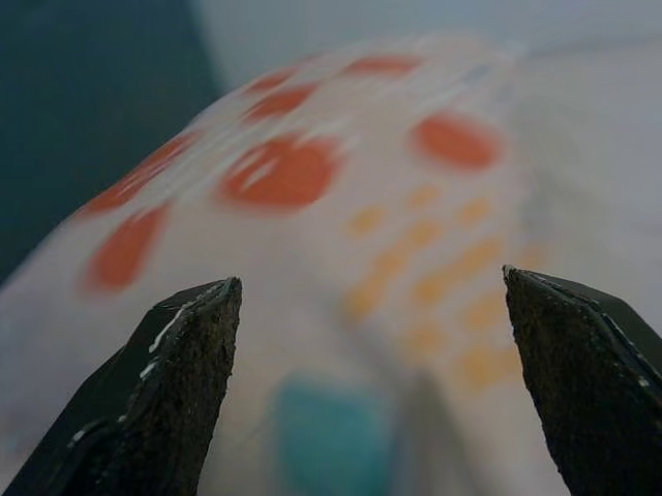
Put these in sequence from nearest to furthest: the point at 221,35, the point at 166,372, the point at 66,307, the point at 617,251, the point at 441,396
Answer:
1. the point at 166,372
2. the point at 441,396
3. the point at 66,307
4. the point at 617,251
5. the point at 221,35

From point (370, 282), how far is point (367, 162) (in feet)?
0.273

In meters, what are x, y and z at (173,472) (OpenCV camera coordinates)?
(-0.026, 0.037, 0.068)

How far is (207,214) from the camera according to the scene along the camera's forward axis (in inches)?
8.40

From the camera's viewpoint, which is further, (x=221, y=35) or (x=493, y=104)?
(x=221, y=35)

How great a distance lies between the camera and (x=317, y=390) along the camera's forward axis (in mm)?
153

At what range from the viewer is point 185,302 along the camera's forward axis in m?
0.083

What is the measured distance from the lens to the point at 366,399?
147 millimetres

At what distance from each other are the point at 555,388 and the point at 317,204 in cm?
14.1

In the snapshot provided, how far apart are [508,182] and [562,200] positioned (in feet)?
0.658

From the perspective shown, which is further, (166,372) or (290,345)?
(290,345)

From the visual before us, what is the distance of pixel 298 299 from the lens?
0.559ft

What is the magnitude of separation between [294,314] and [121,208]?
0.143 meters

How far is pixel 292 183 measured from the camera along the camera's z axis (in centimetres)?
21.7

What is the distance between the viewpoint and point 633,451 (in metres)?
0.061

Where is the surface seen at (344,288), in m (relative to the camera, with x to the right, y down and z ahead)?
(0.005, 0.016, 0.171)

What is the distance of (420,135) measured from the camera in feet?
0.842

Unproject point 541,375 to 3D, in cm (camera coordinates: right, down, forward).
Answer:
(4.4, 2.7, 8.9)

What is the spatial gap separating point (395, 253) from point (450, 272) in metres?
0.025

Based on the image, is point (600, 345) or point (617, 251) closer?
point (600, 345)

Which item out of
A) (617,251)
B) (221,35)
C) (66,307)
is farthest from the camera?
(221,35)

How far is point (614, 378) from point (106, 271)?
0.713 feet

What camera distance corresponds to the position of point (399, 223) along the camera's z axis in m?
0.199
